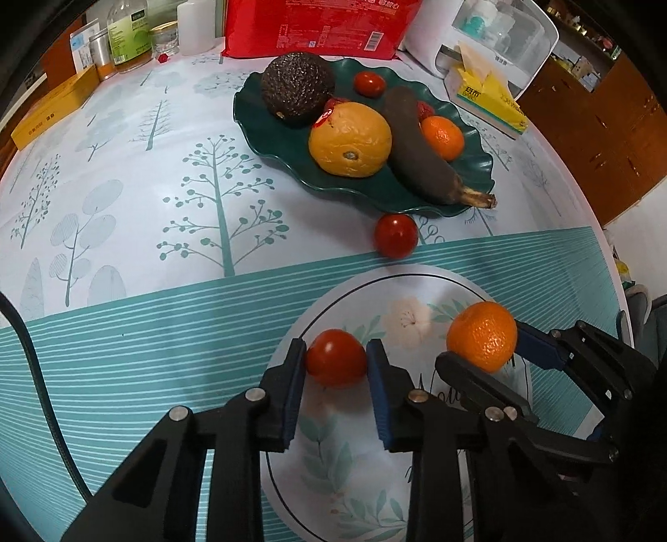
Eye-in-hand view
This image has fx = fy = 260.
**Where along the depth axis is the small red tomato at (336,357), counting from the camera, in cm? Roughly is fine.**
11 centimetres from the camera.

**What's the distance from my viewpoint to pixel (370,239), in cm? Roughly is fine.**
Approximately 16 centimetres.

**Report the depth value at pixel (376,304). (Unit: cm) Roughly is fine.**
About 15 centimetres from the camera.

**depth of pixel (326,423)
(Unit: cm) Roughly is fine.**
Looks like 12 centimetres.

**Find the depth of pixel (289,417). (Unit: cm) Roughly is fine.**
I'd say 7 centimetres.

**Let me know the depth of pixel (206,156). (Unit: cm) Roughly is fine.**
Roughly 16 centimetres.

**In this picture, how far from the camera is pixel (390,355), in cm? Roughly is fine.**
Roughly 14 centimetres from the viewpoint.

